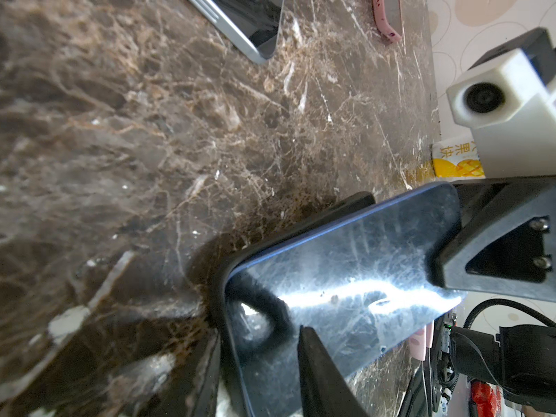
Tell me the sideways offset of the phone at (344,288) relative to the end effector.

Roughly 42 millimeters right.

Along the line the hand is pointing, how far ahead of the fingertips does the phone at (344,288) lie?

About 23 millimeters along the axis.

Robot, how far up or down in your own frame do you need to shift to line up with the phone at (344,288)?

Target offset 4 millimeters up.

